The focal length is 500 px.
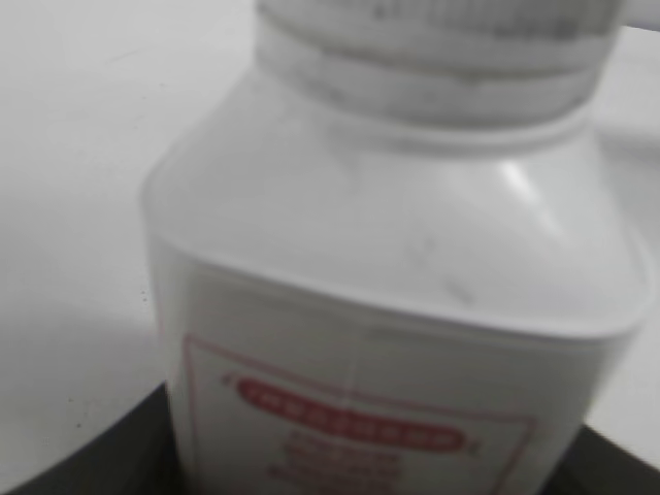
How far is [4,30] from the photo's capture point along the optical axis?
29.4 centimetres

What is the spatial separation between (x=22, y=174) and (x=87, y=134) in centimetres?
3.7

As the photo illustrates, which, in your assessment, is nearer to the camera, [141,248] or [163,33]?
[141,248]

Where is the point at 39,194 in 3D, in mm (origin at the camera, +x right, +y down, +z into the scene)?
(-119, -16, 208)

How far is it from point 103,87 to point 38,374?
170 mm

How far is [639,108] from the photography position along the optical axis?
321 mm

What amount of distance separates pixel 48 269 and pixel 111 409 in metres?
0.062

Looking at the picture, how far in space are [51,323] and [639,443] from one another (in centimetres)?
19.3

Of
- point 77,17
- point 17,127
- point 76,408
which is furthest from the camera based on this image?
point 77,17

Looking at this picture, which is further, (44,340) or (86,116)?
(86,116)

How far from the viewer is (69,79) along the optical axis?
10.63 inches

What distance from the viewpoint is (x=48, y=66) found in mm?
275

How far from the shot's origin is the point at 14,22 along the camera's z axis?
30.2 cm

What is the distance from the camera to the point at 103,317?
17.3 cm

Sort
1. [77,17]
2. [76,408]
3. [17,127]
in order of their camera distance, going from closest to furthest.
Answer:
1. [76,408]
2. [17,127]
3. [77,17]

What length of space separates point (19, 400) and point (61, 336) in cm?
2.3

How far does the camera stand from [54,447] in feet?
0.463

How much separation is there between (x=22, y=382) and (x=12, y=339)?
0.054 feet

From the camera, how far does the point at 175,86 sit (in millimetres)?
284

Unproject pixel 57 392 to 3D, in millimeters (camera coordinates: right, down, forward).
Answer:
(-82, 47, 152)

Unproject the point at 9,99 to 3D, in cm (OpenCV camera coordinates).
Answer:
(-15.8, -6.5, 25.0)

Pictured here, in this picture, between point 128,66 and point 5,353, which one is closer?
point 5,353

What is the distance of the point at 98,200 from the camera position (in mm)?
211
